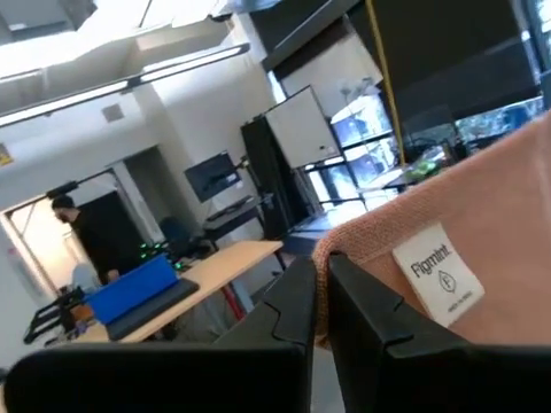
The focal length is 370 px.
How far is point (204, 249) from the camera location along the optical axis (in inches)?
139.55

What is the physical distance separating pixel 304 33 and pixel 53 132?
3014mm

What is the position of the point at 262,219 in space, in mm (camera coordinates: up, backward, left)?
(-133, -3752, 130)

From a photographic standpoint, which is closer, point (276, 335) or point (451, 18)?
point (276, 335)

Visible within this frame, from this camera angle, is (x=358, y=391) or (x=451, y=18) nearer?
(x=358, y=391)

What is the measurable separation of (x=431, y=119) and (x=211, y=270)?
239.3 cm

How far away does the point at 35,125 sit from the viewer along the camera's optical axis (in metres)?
4.184

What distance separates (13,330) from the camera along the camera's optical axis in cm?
377.5

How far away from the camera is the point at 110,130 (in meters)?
4.457

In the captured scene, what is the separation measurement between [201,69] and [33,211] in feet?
7.807

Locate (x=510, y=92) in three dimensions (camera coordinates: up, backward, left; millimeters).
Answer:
(922, -2927, -1895)

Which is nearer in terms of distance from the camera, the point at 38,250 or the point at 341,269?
the point at 341,269

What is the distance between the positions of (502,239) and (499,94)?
346.0 cm

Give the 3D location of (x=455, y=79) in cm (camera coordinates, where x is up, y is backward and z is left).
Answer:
(110.1, -317.2, -156.0)

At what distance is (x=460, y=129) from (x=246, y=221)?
2139mm

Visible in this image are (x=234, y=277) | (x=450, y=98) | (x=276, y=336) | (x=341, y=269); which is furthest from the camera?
(x=450, y=98)

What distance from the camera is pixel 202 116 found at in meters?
4.328

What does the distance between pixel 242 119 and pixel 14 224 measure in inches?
104.61

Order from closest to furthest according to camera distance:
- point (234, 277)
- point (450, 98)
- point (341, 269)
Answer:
point (341, 269), point (234, 277), point (450, 98)

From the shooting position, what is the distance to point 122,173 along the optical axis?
4.193m

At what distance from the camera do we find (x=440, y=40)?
10.321ft

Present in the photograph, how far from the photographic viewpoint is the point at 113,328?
2331 millimetres

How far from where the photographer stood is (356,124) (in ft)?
13.111
